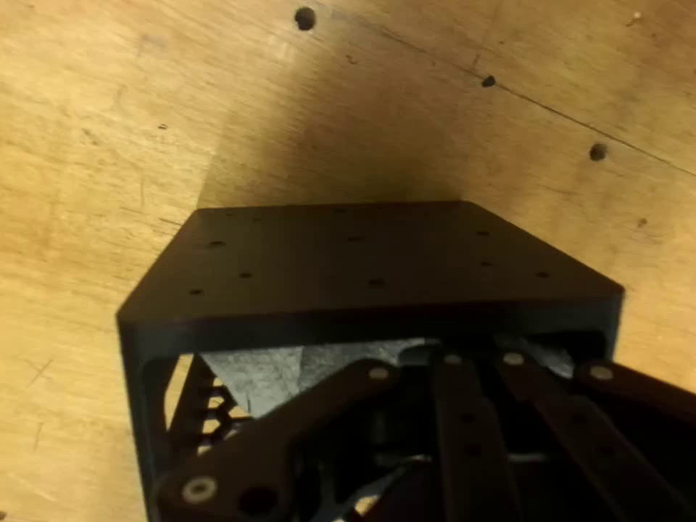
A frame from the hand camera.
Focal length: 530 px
how far past pixel x=340, y=101 is pixel x=678, y=346, depth-wise
a) 2.2 centimeters
b) 3.8 centimeters
c) 6.5 centimeters
Answer:
c)
Please compute the straight-line distance between the box at x=304, y=264 and pixel x=103, y=212.
a) 6.4 centimeters
b) 27.5 centimeters
c) 57.0 centimeters
d) 13.3 centimeters
Answer:
d)
Say the depth of the box at x=304, y=264.
a) 16.8 centimeters
b) 25.9 centimeters
Answer:
a)
Let me know the depth of pixel x=103, y=212.
a) 15.4 centimeters
b) 25.1 centimeters
c) 9.5 centimeters
Answer:
b)
Estimate the camera's range to pixel x=477, y=93.
a) 25.4 centimeters
b) 18.0 centimeters
Answer:
a)
